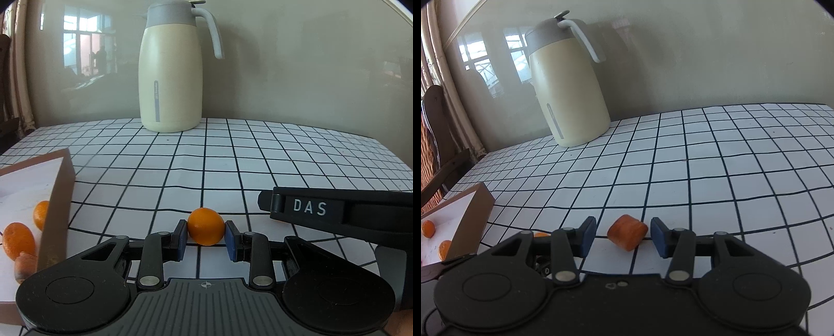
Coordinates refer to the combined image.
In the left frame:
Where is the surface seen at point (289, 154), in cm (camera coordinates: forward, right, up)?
(31.1, 14.4, 4.2)

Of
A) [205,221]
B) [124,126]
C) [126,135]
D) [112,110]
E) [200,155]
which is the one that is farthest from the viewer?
[112,110]

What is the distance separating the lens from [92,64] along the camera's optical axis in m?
0.40

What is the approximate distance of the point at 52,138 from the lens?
363 mm

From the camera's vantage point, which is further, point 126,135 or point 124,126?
point 124,126

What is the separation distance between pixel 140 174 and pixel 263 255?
8.29 inches

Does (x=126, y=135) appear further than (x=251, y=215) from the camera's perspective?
Yes

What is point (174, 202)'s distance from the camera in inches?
8.15

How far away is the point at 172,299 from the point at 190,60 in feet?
1.19

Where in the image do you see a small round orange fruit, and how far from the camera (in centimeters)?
(205, 226), 13.8 centimeters

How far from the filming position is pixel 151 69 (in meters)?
0.30

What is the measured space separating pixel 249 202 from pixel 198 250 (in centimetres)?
8.4

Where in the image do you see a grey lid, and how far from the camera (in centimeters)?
(170, 14), 24.7 centimeters

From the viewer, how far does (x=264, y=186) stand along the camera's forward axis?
235mm

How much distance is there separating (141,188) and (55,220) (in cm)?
11.1

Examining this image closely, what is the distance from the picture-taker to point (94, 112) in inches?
18.68

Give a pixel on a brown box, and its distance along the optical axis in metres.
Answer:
(55, 207), 0.139 metres

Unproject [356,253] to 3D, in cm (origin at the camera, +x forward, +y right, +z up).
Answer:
(14.2, 15.3, -7.6)

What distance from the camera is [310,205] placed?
0.08m

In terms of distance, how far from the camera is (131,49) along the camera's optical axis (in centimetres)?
38.5
